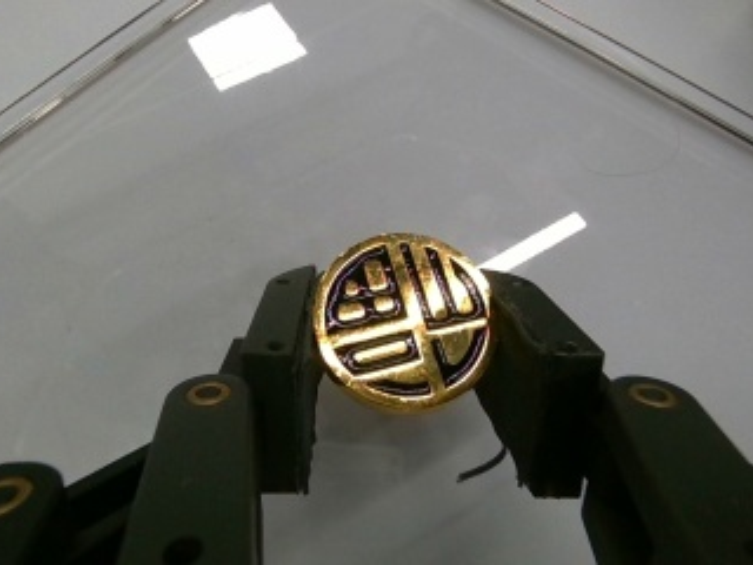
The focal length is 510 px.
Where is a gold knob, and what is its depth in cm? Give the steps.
Location: (403, 321)
Opposite edges: (314, 321), (490, 321)
Apparent size = 490 - 314 = 176 px
Physical size: about 2.9 cm
Distance = focal length * physical size / apparent size = 510 * 2.9 / 176 = 8.4 cm
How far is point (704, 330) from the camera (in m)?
0.132
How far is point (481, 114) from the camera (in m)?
0.158
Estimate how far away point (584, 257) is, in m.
0.139
